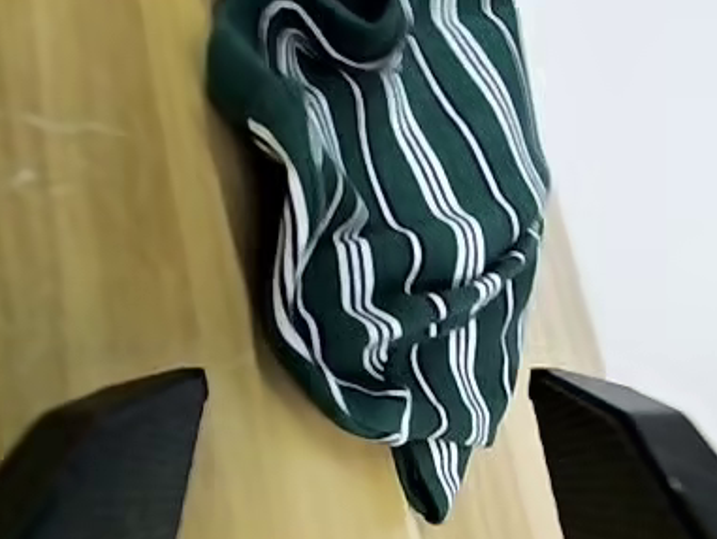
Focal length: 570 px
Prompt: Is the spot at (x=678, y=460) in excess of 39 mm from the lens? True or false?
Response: True

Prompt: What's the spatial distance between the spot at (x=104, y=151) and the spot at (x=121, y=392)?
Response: 70 mm

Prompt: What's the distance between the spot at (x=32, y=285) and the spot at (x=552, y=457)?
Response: 97 mm

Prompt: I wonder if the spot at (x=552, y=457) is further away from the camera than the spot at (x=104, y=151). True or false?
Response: False

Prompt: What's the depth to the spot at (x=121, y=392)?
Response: 76 mm

